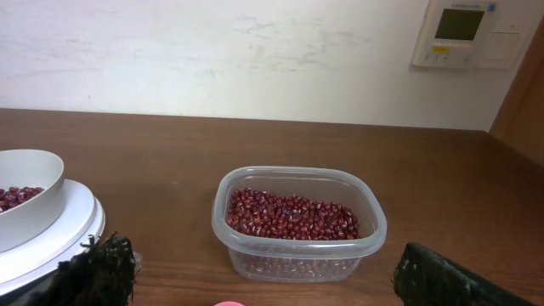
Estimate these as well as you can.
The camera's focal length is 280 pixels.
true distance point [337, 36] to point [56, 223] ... 536 mm
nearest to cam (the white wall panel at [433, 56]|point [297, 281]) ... point [297, 281]
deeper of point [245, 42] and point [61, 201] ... point [245, 42]
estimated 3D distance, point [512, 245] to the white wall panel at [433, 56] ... 383 mm
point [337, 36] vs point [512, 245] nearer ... point [512, 245]
